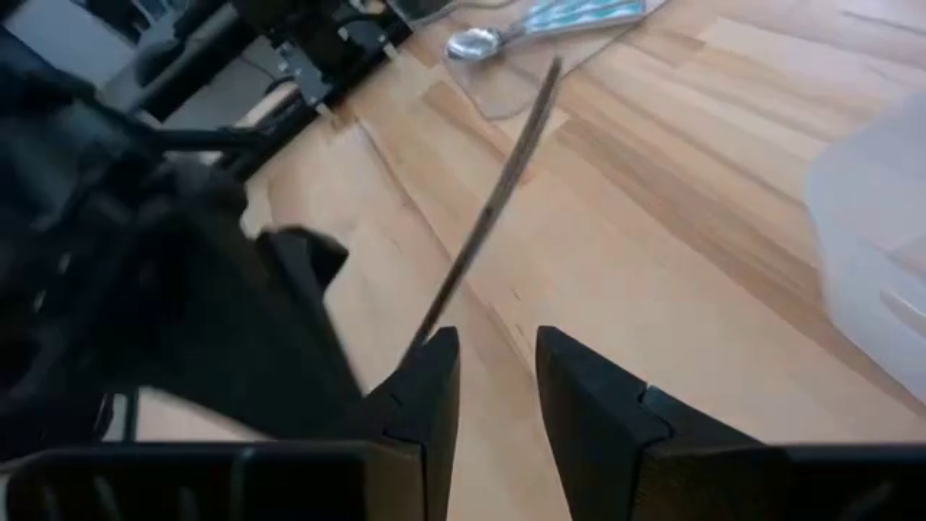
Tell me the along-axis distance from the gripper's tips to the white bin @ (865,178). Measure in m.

The white bin @ (865,178): 0.063 m.

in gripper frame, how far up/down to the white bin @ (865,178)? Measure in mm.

The gripper should go 27 mm up.

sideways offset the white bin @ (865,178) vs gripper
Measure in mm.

129 mm right.

